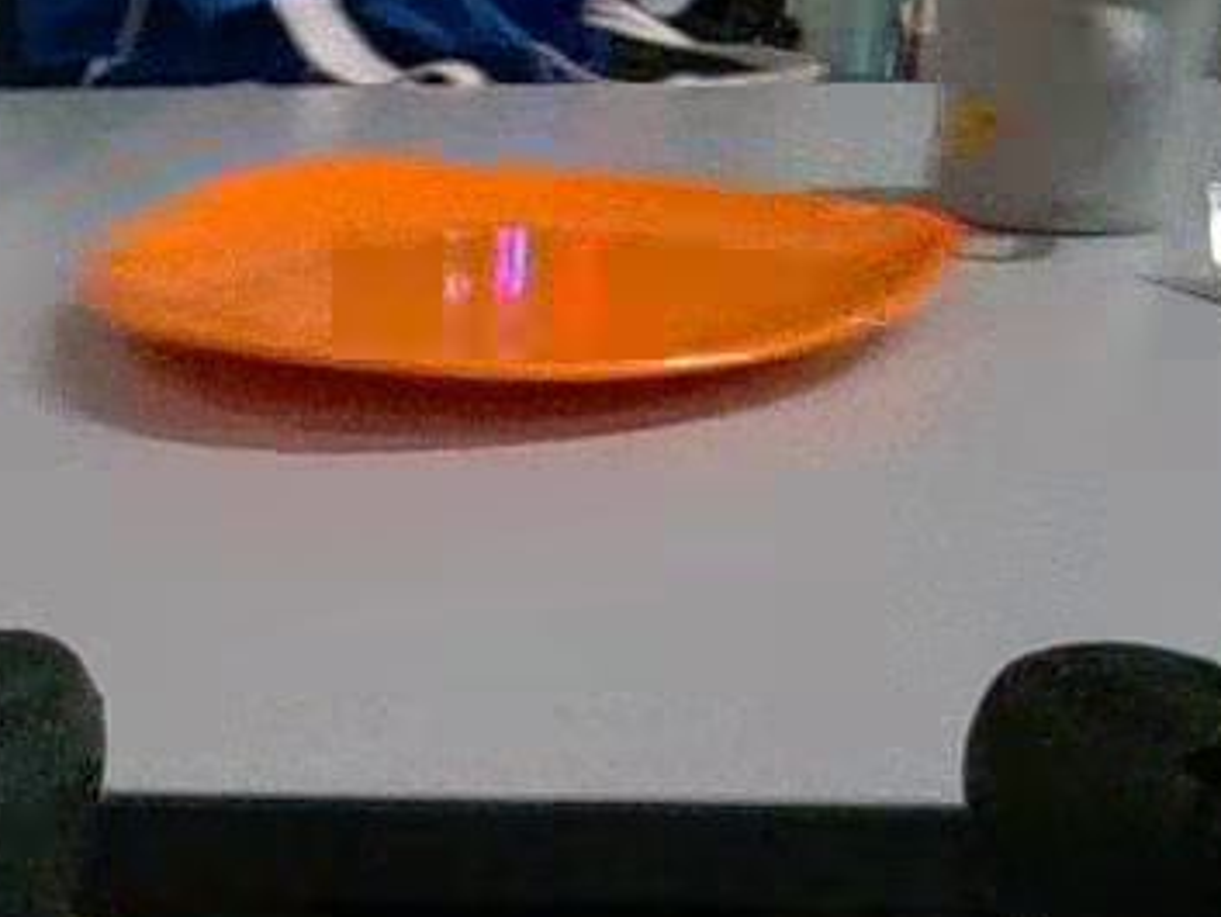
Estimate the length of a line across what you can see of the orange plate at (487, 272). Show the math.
Real span ≈ 20.5 cm
Edges: (104, 248), (918, 299)
Span in the image = √((918 - 104)² + (299 - 248)²) = 816 px
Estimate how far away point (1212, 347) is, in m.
0.327
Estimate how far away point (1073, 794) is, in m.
0.089
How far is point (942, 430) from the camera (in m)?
0.285
